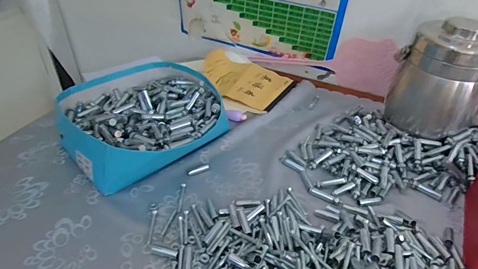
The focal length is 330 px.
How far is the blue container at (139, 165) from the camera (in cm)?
64.3
